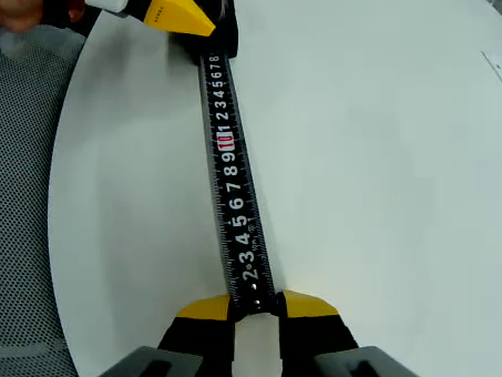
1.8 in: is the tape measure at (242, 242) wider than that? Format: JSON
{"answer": false}
